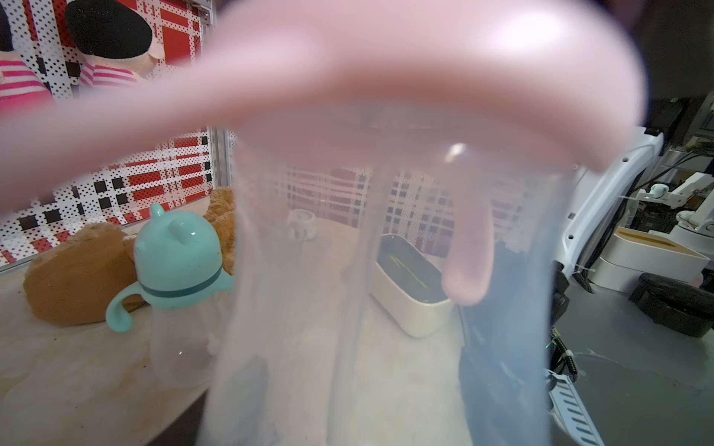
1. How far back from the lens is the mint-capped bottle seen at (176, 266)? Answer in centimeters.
21.6
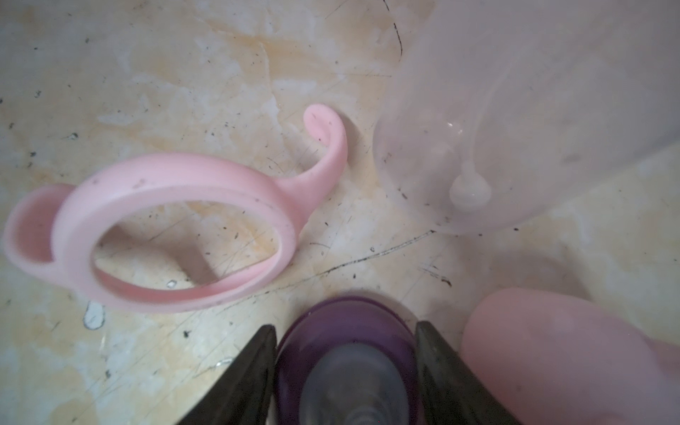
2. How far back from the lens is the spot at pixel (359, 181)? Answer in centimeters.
13.0
